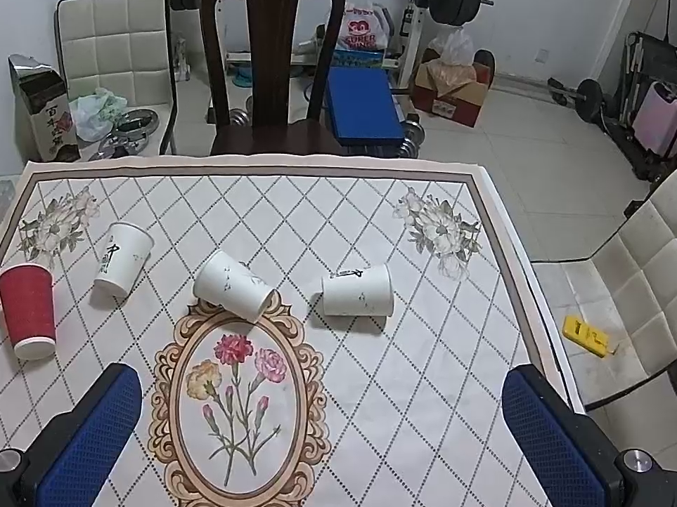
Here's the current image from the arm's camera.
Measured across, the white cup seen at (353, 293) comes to 6 centimeters.
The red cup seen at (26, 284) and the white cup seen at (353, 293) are 44 centimeters apart.
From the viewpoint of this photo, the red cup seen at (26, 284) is 47 centimeters away.
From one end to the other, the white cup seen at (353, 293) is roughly 9 centimeters.
